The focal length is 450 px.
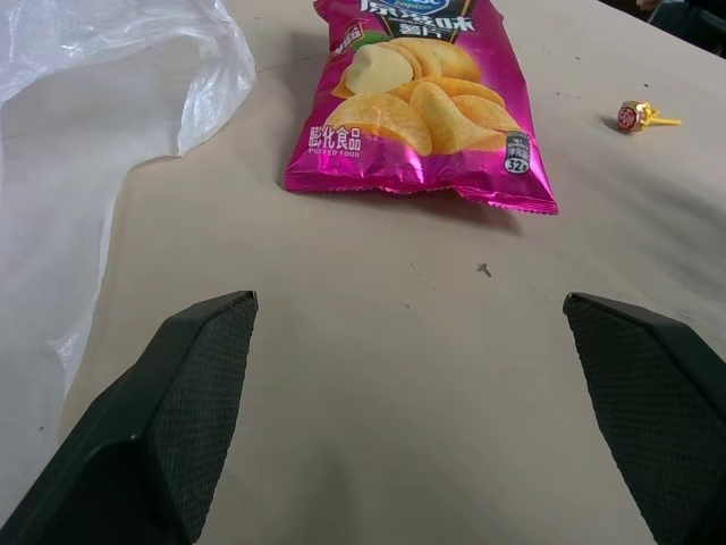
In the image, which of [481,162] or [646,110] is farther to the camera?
[646,110]

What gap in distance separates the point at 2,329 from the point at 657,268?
0.909ft

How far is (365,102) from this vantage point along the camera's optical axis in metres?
0.221

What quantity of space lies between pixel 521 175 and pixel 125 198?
178 millimetres

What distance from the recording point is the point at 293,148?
0.741ft

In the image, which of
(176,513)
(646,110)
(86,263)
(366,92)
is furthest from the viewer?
(646,110)

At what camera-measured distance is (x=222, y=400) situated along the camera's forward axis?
81mm

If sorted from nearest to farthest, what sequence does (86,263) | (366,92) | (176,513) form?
(176,513)
(86,263)
(366,92)

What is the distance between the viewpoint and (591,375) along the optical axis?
0.093m

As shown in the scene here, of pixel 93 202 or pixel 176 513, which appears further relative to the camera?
pixel 93 202

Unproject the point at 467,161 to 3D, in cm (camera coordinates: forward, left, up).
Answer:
(21.2, -5.0, 5.4)

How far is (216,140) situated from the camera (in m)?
0.220

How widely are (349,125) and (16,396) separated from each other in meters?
0.168

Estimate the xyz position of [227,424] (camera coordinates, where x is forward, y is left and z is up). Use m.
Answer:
(0.084, 0.026, -0.028)

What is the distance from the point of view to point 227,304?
86 millimetres

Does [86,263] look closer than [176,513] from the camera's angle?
No

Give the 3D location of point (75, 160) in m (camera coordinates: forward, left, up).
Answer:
(0.184, 0.120, 0.048)

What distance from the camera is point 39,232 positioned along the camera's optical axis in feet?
0.521

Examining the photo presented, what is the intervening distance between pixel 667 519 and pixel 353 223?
15.7 cm

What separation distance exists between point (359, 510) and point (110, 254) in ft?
0.408

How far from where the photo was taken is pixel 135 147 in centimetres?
20.0

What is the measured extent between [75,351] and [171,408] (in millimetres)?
98

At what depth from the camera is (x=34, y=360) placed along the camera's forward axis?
0.131 meters
